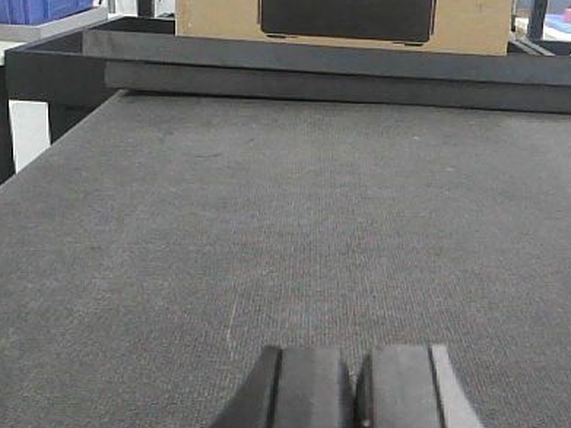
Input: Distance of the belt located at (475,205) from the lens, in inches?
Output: Close to 24.8 in.
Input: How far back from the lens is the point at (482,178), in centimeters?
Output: I'd estimate 69.6 cm.
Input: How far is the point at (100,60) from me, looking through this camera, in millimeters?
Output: Around 1315 mm.
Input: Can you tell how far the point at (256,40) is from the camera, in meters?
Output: 0.960 m from the camera.
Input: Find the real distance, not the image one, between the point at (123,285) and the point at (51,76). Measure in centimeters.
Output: They're about 96.4 cm apart.
